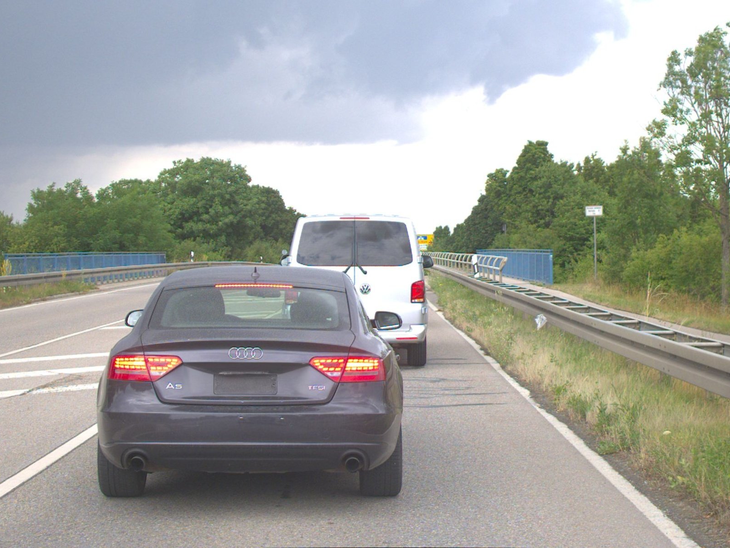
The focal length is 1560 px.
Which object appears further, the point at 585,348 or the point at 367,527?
the point at 585,348

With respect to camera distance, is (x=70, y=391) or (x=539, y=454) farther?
(x=70, y=391)

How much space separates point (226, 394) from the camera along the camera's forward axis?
28.0ft

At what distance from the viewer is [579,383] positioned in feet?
52.1

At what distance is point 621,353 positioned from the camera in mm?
18243

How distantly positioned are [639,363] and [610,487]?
7.01 meters

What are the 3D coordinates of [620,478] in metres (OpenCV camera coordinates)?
(1.72, 1.37, 10.54)

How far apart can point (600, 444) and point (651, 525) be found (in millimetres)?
3502

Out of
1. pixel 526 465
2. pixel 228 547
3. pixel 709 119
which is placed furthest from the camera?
pixel 709 119

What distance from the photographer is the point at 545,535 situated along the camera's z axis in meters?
8.40

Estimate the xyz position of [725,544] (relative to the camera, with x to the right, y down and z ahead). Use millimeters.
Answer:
(1867, 1387, 8067)

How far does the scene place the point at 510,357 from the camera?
64.5 feet

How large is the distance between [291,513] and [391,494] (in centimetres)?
58

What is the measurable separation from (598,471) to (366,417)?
291 centimetres

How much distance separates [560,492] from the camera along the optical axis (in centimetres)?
987

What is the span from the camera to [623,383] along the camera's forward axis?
49.2 ft

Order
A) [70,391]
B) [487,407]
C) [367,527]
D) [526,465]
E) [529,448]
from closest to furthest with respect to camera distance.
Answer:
1. [367,527]
2. [526,465]
3. [529,448]
4. [487,407]
5. [70,391]

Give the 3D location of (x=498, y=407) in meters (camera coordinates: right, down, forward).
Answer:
(1.31, 1.30, 15.34)

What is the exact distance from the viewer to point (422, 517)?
8.97 meters

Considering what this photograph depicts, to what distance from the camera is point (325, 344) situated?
863 centimetres

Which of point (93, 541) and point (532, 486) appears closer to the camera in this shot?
point (93, 541)

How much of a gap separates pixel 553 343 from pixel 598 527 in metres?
12.2

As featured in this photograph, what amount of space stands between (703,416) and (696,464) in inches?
88.6
